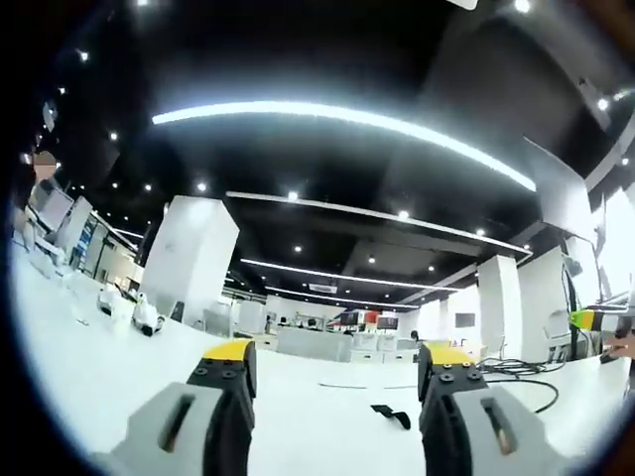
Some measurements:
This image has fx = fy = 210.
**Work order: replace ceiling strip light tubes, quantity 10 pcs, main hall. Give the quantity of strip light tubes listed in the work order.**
The work order lists 10 pcs.

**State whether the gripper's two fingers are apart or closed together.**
The two fingers are apart.

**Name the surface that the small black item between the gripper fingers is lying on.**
The white tabletop

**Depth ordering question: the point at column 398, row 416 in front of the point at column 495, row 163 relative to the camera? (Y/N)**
Y

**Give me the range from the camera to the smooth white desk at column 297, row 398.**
~32 centimeters

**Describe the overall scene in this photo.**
A wide fisheye view shows a large open indoor room with a black ceiling, long strip lights and white columns. In the foreground, two gripper fingers with yellow tips reach over a white surface that holds a small black item and some dark cables. More furniture and equipment can be seen in the background.

